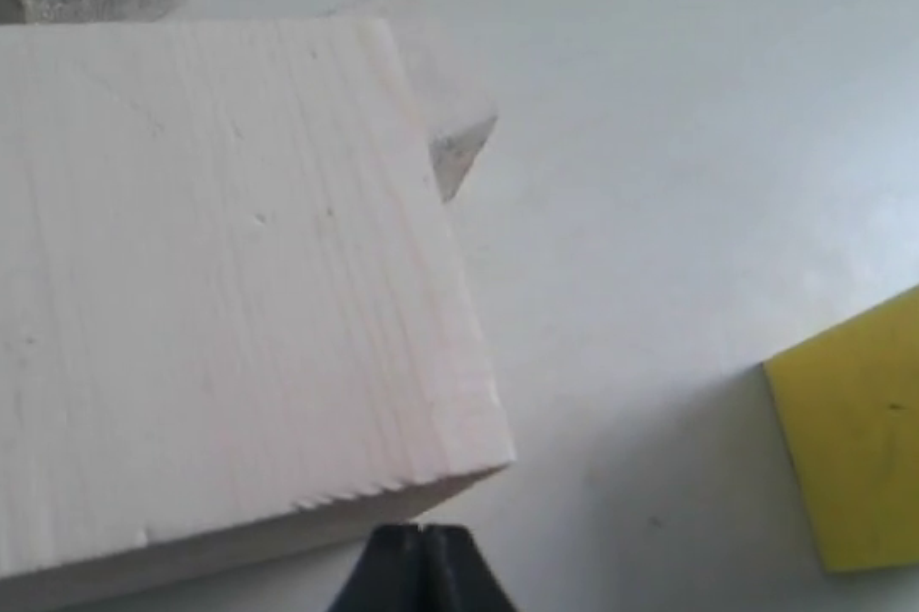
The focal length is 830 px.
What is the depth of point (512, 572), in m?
0.200
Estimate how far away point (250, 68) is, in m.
0.133
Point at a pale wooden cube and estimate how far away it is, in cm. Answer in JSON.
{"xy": [191, 347], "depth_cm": 11.6}
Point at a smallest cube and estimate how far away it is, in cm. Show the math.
Location: (870, 395)
Edges: (866, 313), (866, 568)
Span in pixels = 568 - 313 = 255 px
True span: about 6.3 cm
Distance = focal length * true span / span in pixels = 830 * 6.3 / 255 = 20.5 cm
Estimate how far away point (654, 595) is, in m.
0.208
